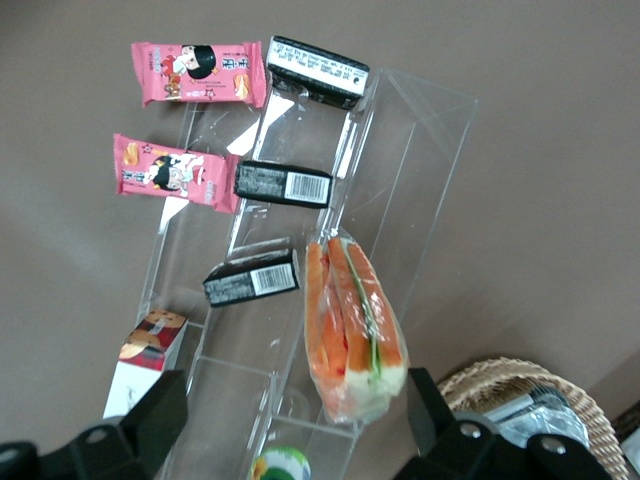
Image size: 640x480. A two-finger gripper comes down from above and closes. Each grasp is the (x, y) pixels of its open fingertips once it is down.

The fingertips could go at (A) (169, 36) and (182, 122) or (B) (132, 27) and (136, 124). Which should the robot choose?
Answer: A

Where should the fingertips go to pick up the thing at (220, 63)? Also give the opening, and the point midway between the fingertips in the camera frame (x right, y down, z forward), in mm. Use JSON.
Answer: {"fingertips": [[201, 42], [206, 117]], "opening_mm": 70, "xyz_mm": [-118, -157, 376]}

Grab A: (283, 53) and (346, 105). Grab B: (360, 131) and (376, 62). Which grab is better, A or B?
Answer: B

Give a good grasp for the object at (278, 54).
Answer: [[309, 116], [330, 47]]

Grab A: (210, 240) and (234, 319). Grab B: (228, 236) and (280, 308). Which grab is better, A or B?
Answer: A

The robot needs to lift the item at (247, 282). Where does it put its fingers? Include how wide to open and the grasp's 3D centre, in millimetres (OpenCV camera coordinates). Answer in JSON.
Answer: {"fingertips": [[249, 245], [262, 300]], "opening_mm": 51, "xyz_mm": [-59, 28, 335]}

